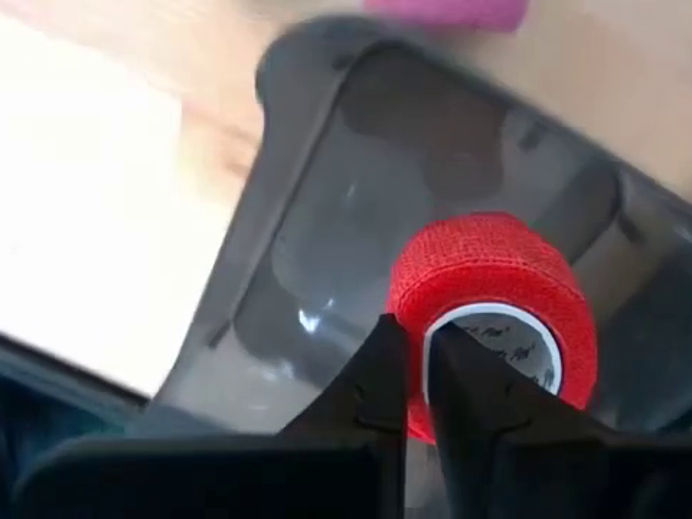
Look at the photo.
Which is nearer to us in this shot, the red roll at (496, 310) or the dark translucent tray at (351, 175)? The red roll.
As seen in the photo, which lies farther from the camera: the spot at pixel (463, 335) or the spot at pixel (596, 74)? The spot at pixel (596, 74).
depth of the spot at pixel (498, 133)
Use millimeters. About 182 mm.
Compute the depth of the spot at pixel (166, 495) in camera coordinates. Use millimeters. About 36 mm.
